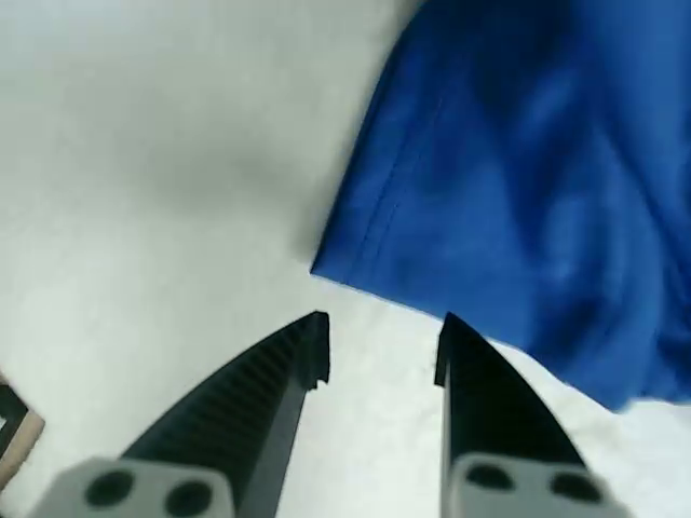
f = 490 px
* **farther target (pixel (346, 127), pixel (483, 487)):** pixel (346, 127)
* **more distant of pixel (517, 486) / pixel (610, 250):** pixel (610, 250)
* **lens-to-pixel (529, 278) distance (centimetres):** 16.6
* **pixel (391, 69) depth value (centimetres):** 14.5
* **range to pixel (147, 223) (centimetres):** 16.4
